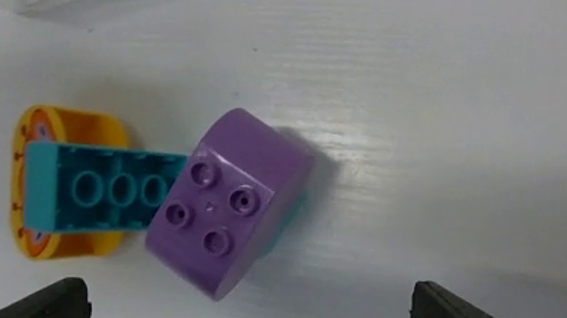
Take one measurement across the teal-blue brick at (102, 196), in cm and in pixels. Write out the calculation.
Actual span: about 3.2 cm
Endpoints: (100, 232), (105, 148)
Span in pixels = sqrt((105 - 100)^2 + (232 - 148)^2) = 84 px
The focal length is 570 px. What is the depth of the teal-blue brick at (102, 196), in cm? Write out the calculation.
Depth = focal length * actual span / span in pixels = 570 * 3.2 / 84 = 21.7 cm
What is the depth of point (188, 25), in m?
0.247
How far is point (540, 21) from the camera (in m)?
0.213
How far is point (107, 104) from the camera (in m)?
0.259
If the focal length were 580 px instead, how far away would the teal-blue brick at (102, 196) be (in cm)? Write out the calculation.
Depth = focal length * actual span / span in pixels = 580 * 3.2 / 84 = 22.1 cm
